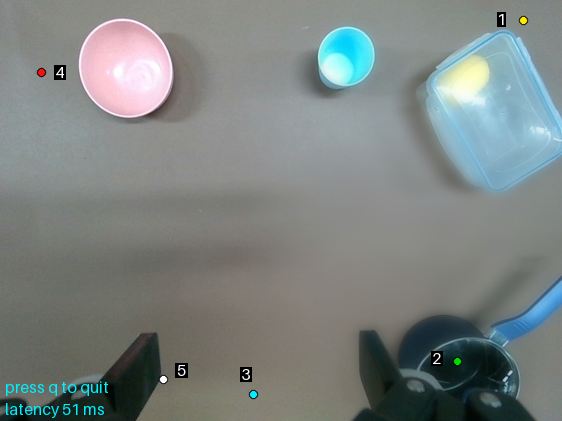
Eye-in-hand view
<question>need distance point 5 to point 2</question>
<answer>About 52.9 centimeters.</answer>
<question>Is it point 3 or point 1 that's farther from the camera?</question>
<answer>I'd go with point 3.</answer>
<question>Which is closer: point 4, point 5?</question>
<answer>That's point 4.</answer>
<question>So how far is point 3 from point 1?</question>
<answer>Just about 77.6 centimeters.</answer>
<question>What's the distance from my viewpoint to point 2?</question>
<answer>It's about 58.7 centimeters away.</answer>
